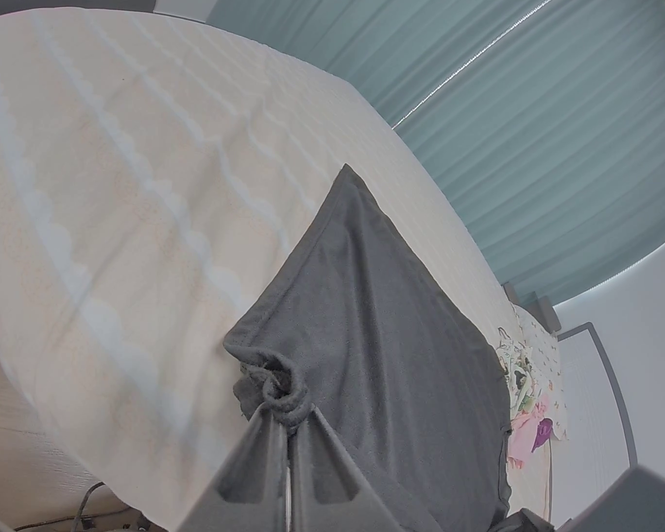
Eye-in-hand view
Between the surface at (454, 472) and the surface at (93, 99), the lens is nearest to the surface at (93, 99).
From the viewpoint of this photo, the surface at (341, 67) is 138 cm away.
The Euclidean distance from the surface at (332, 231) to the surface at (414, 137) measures 150 cm.
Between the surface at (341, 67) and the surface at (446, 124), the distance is 73 cm.
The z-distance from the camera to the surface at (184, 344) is 12 cm.
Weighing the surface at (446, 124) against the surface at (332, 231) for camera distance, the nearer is the surface at (332, 231).
